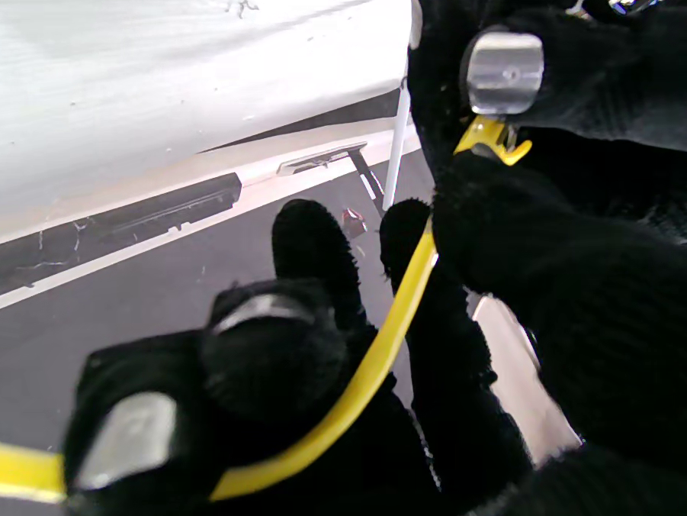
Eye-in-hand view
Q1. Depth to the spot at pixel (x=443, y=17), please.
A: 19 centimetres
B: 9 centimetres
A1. B

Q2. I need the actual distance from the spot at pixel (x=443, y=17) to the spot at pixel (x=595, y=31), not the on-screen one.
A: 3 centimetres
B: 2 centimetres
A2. A

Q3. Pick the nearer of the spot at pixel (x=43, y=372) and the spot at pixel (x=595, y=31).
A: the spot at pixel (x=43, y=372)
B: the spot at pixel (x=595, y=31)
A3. B

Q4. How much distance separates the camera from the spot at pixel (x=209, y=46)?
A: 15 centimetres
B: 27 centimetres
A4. B

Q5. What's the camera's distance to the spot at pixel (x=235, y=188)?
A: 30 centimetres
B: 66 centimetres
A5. B

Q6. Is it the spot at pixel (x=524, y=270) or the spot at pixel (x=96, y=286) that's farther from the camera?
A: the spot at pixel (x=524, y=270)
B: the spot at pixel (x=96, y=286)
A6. B

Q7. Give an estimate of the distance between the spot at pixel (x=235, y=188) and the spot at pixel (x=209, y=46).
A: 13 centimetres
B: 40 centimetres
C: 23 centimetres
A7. B

